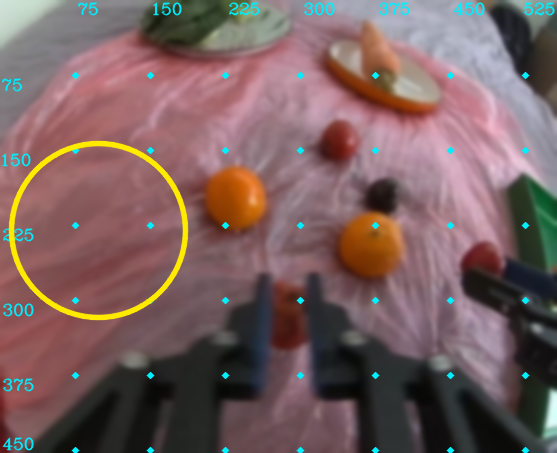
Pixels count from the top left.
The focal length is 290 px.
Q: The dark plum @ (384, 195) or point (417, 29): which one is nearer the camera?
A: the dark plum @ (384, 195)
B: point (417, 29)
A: A
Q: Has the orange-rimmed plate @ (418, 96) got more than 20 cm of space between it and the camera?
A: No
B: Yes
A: B
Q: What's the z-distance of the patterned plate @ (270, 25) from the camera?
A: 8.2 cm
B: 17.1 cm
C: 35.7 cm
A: C
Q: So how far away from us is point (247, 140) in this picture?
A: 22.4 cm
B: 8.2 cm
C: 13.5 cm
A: A
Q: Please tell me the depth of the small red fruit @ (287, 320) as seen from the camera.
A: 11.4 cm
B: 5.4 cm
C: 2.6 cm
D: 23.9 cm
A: A
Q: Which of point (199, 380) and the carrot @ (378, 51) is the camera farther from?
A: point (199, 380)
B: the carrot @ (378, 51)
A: B
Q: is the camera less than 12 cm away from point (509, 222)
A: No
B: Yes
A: A
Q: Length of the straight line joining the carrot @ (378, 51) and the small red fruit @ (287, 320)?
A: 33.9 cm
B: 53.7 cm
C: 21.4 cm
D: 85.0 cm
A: A
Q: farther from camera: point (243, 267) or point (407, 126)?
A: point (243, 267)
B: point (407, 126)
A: B
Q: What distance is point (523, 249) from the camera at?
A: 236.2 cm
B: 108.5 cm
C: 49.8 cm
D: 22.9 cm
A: D
